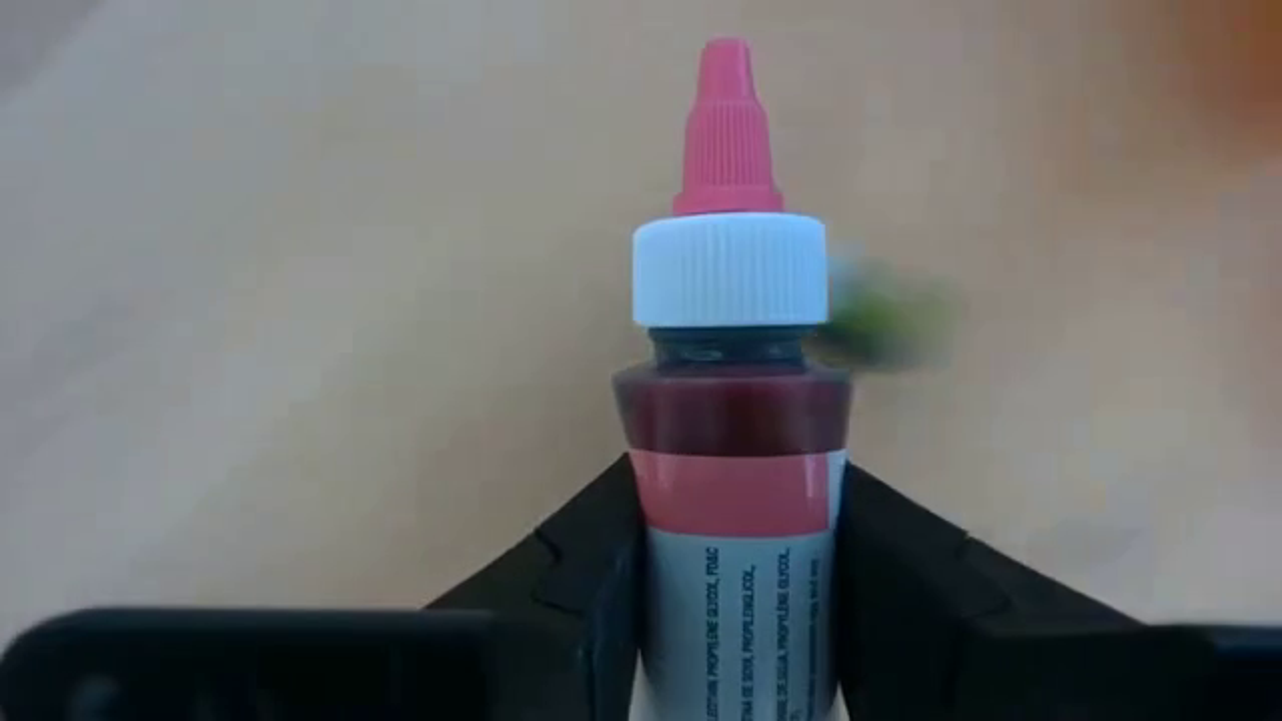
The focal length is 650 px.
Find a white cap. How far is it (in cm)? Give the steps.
Position in the image: (728, 267)
Endpoints: (633, 270), (826, 270)
Size in pixels = 826 - 633 = 193 px
Actual size: about 2.6 cm
Depth = focal length * actual size / size in pixels = 650 * 2.6 / 193 = 8.8 cm
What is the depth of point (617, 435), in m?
0.144
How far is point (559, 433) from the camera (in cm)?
14.4
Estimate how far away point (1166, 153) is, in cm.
14.6
